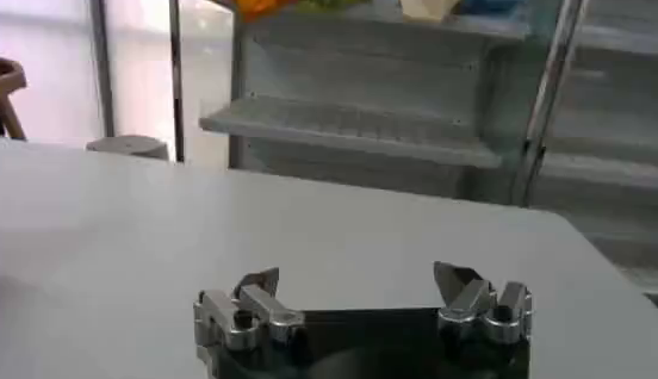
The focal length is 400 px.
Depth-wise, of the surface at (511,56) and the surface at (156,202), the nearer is the surface at (156,202).
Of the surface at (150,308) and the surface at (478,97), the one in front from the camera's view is the surface at (150,308).
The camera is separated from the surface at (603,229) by one hundred forty-nine centimetres.
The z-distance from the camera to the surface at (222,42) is one hundred sixty-six centimetres.
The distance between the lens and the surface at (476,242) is fifty centimetres.
